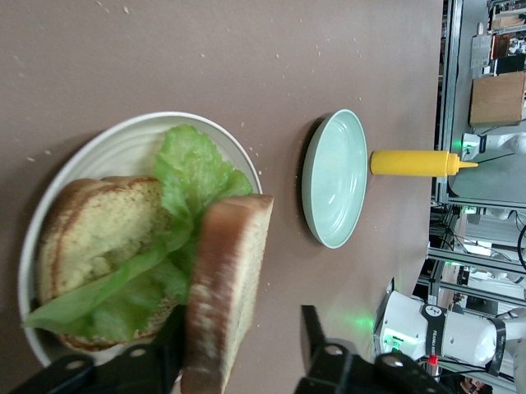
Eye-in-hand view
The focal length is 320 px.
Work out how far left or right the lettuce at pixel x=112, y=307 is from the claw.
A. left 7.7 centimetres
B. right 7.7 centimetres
A
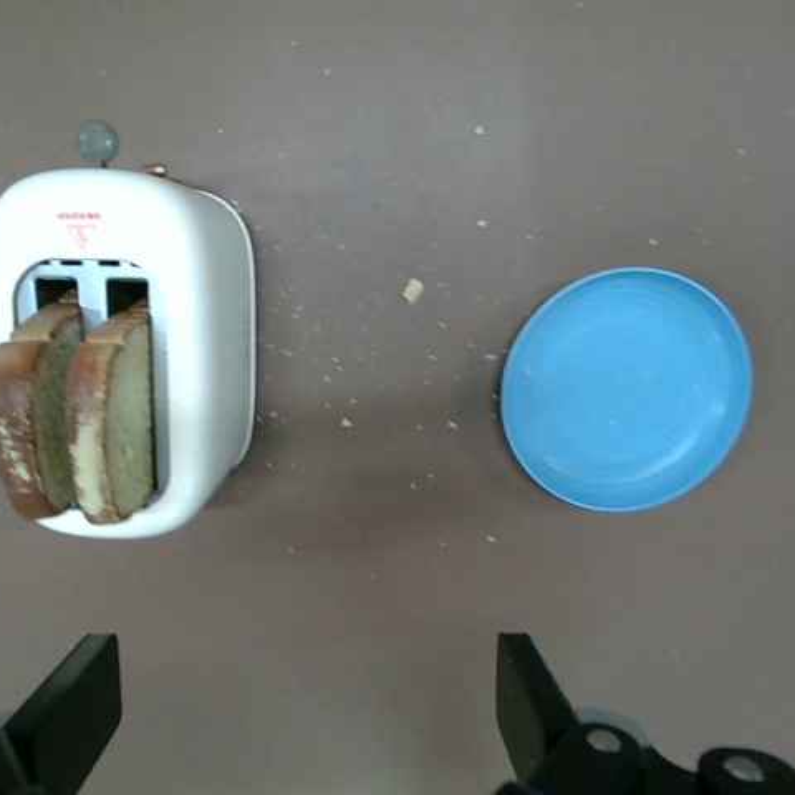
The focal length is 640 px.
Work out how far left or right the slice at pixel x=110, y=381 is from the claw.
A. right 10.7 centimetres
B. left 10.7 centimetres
B
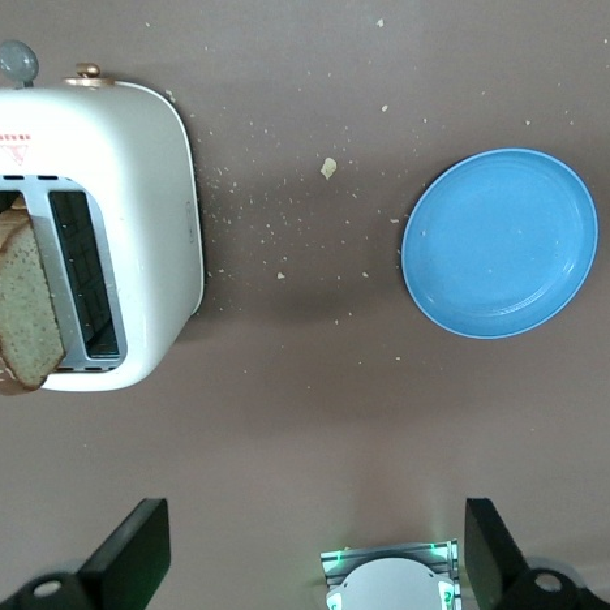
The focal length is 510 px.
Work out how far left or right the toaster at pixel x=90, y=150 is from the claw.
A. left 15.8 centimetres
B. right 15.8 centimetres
A
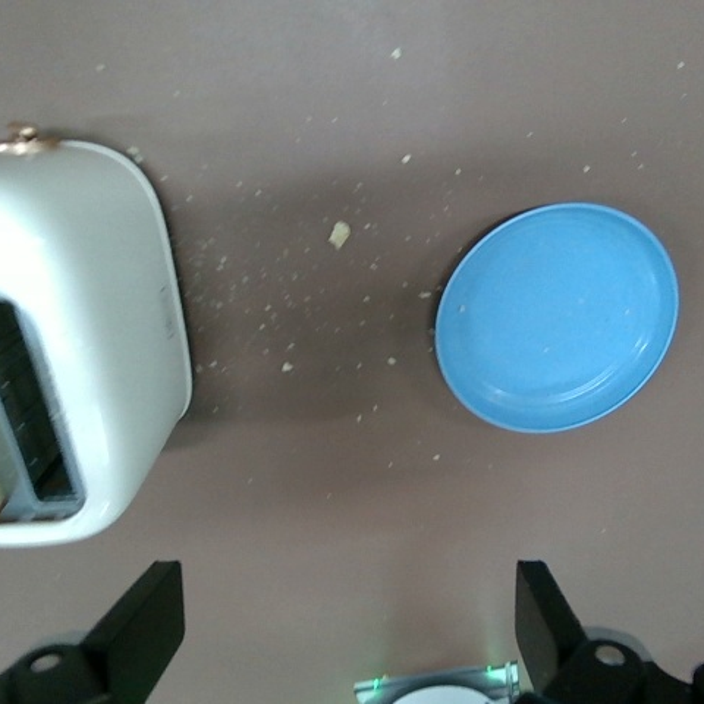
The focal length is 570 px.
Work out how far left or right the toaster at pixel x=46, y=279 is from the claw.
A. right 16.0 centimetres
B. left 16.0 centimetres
B
